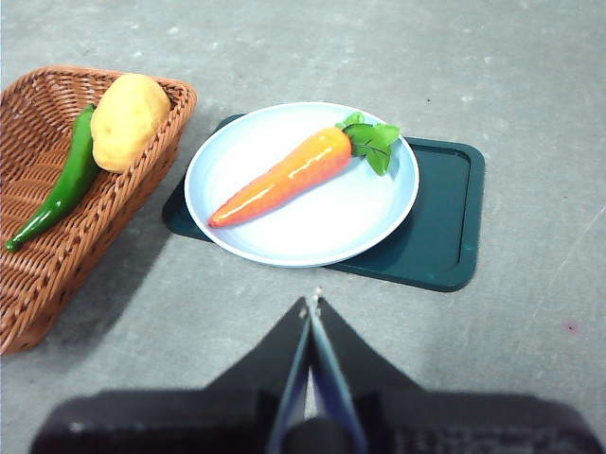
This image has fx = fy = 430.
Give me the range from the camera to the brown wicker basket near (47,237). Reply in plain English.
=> By my estimate, the brown wicker basket near (47,237) is 14.1 in from the camera.
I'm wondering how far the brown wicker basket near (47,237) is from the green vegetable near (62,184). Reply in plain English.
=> distance from the green vegetable near (62,184) to the brown wicker basket near (47,237) is roughly 1.8 in
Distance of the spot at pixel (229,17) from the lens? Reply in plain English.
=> Relative to the camera, the spot at pixel (229,17) sits at a depth of 24.2 in.
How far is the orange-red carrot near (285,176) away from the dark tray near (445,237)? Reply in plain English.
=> Going straight from the orange-red carrot near (285,176) to the dark tray near (445,237) covers 5.5 in.
